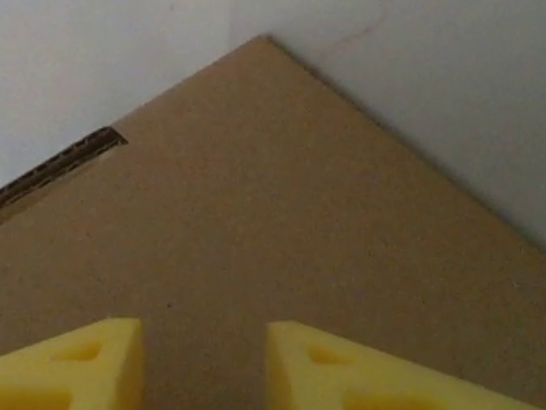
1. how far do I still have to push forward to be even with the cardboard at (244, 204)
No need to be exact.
0.04 m
